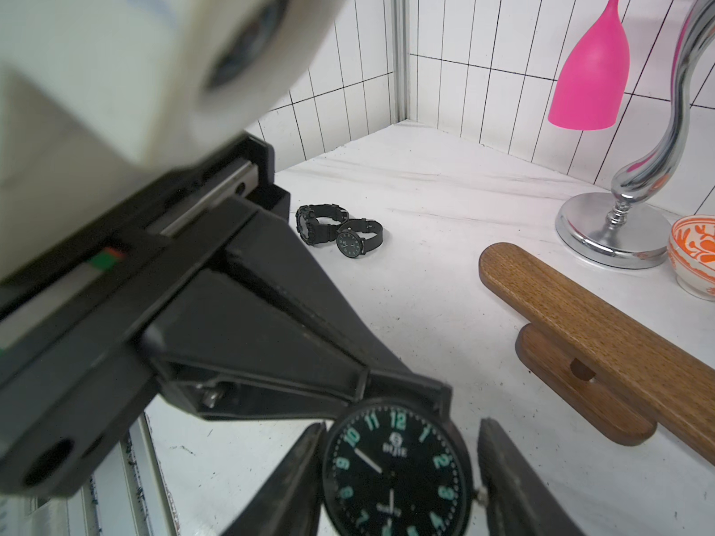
camera range to the black watch: 7.2 centimetres
